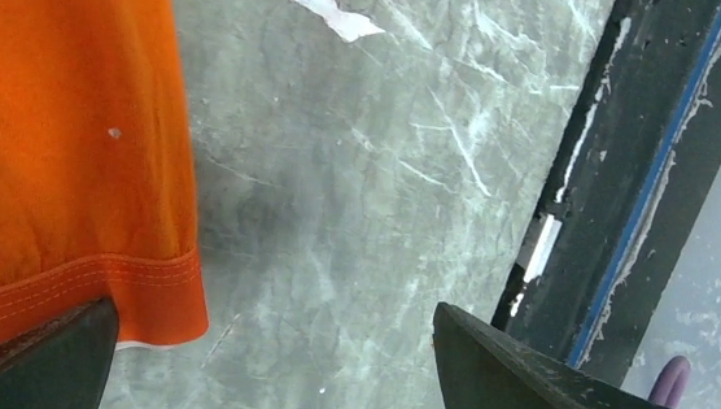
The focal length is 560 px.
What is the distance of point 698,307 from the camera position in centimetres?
35.7

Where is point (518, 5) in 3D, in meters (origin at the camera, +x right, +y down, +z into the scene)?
(0.053, -0.068, 0.205)

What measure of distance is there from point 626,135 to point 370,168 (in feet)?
0.451

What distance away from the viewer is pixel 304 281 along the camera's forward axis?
0.606 feet

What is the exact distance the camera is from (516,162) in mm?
229

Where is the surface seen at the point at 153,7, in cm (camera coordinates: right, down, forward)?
(-4.8, -4.6, 12.9)

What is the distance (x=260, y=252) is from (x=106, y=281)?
0.048 metres

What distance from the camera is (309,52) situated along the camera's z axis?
0.163 metres

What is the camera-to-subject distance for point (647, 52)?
0.255 m

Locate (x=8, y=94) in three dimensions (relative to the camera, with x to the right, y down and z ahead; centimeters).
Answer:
(-7.8, -2.5, 11.7)

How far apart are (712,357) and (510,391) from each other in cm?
37.4

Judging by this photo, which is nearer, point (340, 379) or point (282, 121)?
point (282, 121)

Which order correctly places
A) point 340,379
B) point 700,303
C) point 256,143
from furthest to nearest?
point 700,303
point 340,379
point 256,143

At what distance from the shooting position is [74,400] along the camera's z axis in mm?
114

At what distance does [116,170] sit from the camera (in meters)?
0.132

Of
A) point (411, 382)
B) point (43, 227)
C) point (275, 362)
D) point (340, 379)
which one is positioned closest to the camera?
point (43, 227)

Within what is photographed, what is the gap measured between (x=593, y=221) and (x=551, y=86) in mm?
75

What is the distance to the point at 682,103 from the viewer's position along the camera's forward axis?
0.277 meters

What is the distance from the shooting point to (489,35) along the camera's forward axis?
0.661ft

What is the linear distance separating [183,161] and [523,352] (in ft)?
0.306

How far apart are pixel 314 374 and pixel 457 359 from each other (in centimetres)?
8.7

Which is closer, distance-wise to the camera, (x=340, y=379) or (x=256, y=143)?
(x=256, y=143)

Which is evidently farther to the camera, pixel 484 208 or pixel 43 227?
pixel 484 208
